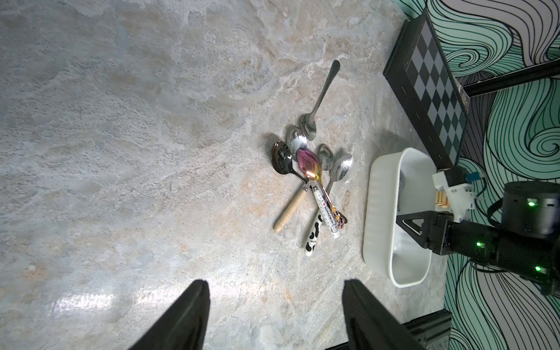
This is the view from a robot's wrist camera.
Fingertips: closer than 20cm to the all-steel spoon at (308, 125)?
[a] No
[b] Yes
[a]

